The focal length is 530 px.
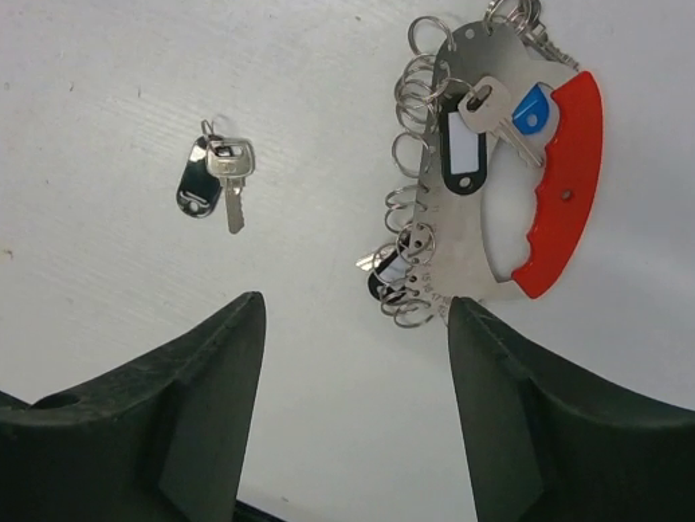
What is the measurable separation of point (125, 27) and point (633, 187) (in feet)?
0.89

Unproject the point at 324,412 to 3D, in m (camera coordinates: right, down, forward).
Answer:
(-0.015, 0.095, 0.337)

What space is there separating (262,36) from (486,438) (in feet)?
0.73

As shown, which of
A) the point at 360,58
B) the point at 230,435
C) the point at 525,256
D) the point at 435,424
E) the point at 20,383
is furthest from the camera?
the point at 20,383

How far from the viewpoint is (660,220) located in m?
0.26

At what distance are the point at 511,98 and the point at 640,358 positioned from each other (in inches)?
6.49

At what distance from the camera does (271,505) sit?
373 mm

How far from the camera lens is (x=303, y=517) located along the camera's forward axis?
373 mm

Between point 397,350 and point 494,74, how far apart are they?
0.16 meters

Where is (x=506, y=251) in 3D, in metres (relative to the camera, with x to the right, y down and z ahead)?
(0.085, -0.005, 0.280)

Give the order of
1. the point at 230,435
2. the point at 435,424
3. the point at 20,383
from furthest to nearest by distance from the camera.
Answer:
1. the point at 20,383
2. the point at 435,424
3. the point at 230,435

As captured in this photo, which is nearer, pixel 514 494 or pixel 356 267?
pixel 514 494

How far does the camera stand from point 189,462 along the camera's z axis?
8.9 centimetres

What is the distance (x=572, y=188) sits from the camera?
0.26 m

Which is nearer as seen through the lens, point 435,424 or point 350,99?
point 350,99

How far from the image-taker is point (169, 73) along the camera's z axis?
27.3 centimetres

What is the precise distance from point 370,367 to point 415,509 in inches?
4.43

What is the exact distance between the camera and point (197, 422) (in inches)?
3.63

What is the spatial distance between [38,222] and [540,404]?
0.32m

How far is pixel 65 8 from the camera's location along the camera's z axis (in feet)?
0.88

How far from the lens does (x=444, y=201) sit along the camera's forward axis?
267 mm

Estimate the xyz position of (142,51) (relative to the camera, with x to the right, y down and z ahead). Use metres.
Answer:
(-0.106, -0.108, 0.271)

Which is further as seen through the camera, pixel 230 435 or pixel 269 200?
pixel 269 200
